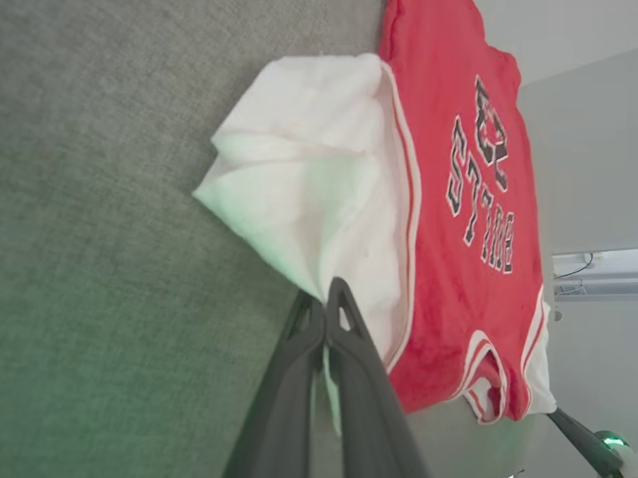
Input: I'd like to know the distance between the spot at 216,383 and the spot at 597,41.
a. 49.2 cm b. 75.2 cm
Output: b. 75.2 cm
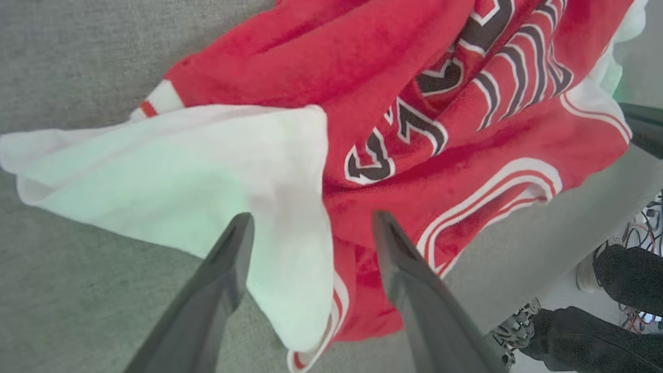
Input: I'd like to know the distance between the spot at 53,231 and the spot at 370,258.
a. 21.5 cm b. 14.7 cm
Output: b. 14.7 cm
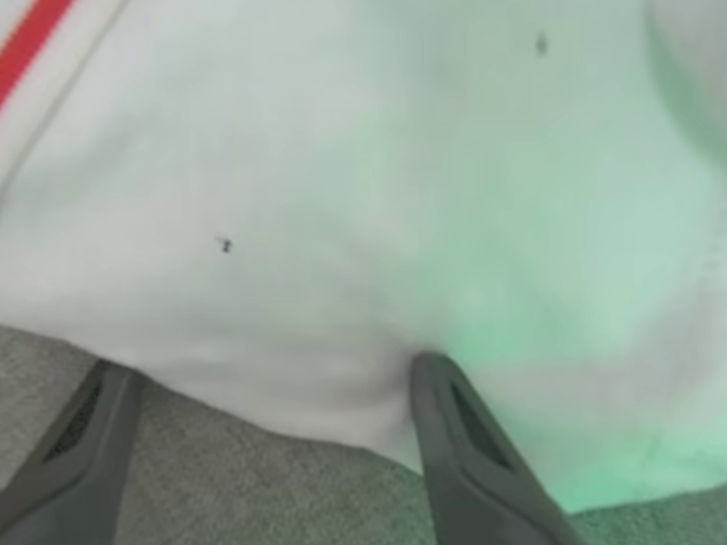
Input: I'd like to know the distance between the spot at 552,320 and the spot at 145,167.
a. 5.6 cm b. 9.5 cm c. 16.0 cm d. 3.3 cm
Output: a. 5.6 cm
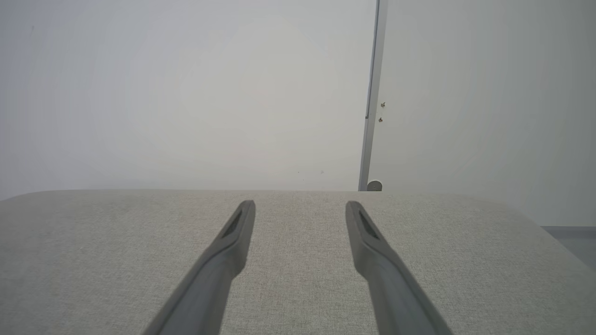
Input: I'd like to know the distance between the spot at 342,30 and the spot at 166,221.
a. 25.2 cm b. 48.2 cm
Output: b. 48.2 cm
